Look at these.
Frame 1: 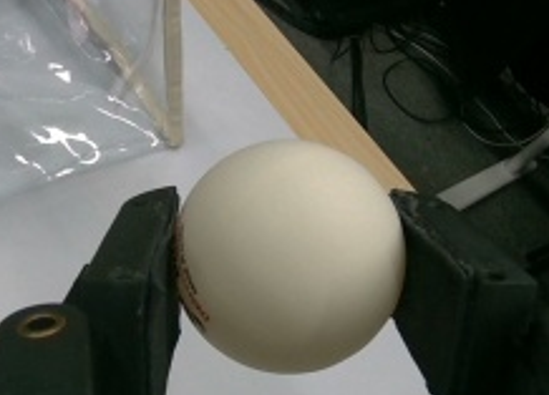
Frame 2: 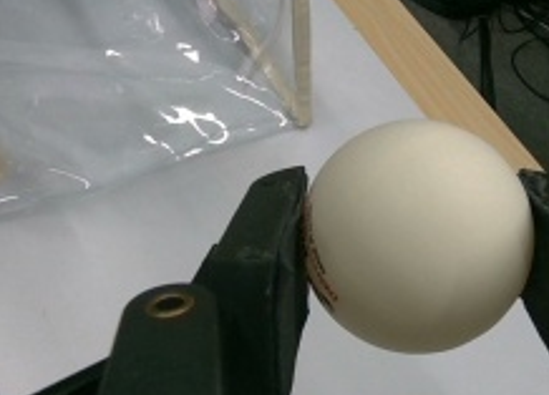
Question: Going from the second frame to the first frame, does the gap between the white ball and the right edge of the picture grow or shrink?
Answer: grow

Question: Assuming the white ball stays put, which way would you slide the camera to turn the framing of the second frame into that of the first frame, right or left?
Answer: right

